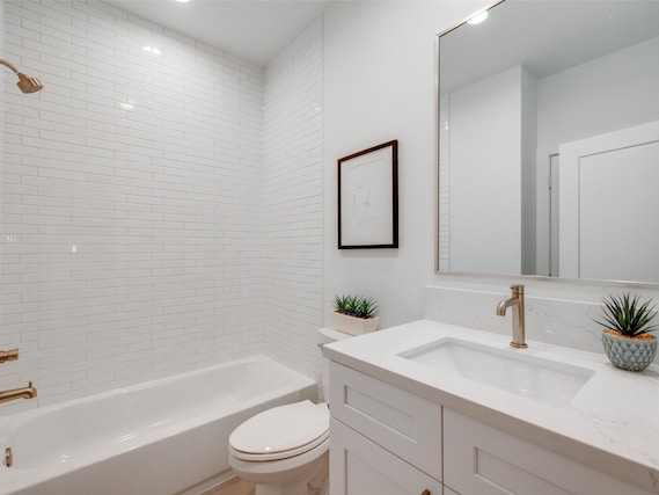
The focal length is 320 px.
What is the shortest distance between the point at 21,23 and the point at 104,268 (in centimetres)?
144

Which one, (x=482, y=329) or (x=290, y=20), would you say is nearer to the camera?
(x=482, y=329)

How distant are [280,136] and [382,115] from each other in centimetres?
109

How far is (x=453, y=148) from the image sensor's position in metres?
1.43

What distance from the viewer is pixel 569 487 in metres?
0.57

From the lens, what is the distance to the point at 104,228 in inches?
81.7

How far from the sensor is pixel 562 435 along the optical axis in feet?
1.87

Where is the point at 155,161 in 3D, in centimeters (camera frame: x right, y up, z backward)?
(-121, 60, -227)

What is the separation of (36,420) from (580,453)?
2.44 metres

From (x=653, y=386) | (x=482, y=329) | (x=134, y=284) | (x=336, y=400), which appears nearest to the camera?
(x=653, y=386)

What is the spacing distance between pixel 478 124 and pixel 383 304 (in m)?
0.97

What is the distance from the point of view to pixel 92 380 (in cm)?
203

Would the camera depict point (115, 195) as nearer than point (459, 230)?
No

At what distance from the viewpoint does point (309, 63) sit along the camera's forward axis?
7.48 feet

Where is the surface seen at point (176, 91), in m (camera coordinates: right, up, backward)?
(-1.10, 1.13, -2.35)

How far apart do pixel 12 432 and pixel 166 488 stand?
84cm

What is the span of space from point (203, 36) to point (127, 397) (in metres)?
2.55

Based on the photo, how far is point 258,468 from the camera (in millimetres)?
1356

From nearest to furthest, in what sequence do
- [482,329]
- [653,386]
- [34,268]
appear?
[653,386] < [482,329] < [34,268]

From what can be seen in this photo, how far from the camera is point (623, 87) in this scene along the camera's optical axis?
977 millimetres

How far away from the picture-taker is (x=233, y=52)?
2.58 meters

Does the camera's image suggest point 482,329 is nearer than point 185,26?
Yes

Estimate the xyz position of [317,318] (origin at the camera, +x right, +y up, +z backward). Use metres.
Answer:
(-0.08, -0.48, -2.21)
